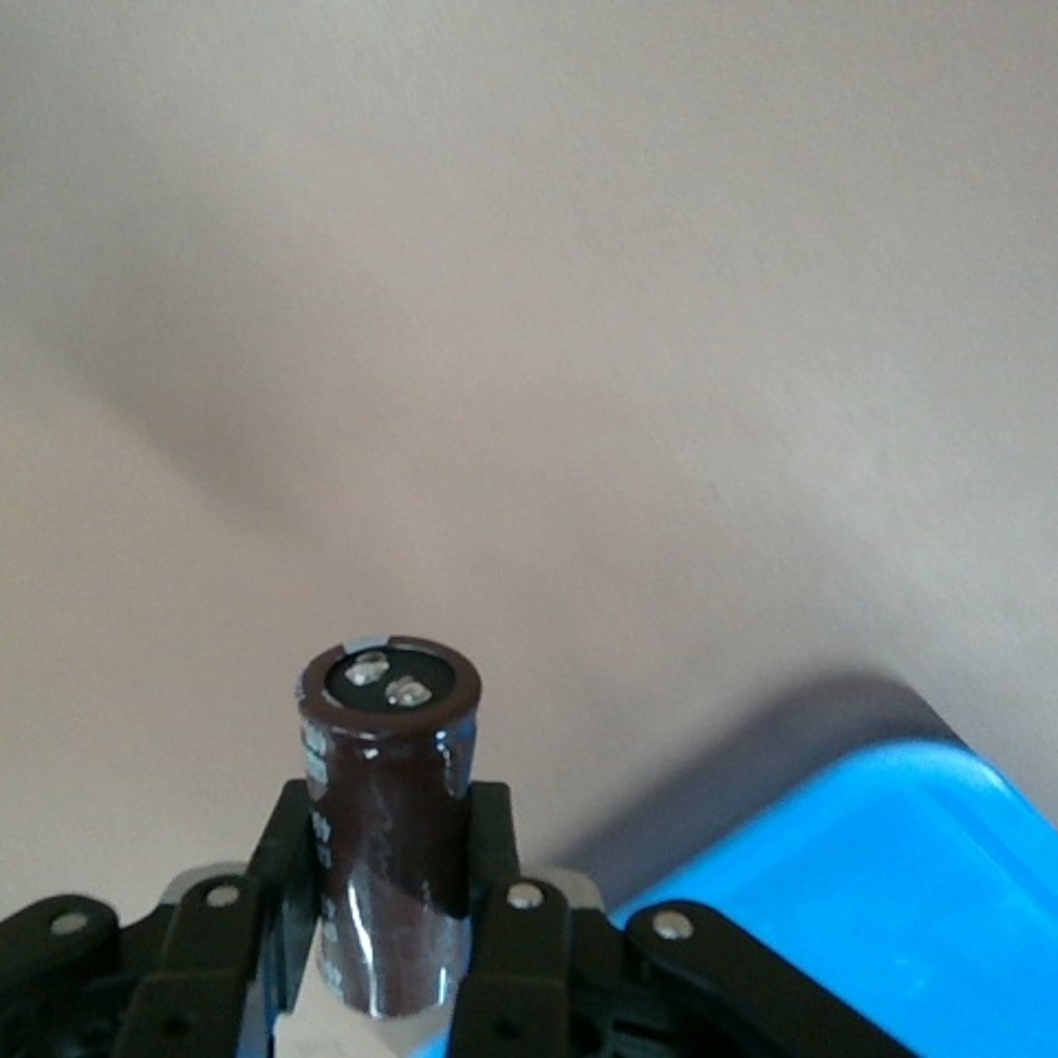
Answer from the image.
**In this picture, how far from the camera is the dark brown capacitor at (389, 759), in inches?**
4.8

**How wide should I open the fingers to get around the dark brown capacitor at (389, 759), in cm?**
2.4

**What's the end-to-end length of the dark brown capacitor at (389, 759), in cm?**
6.3

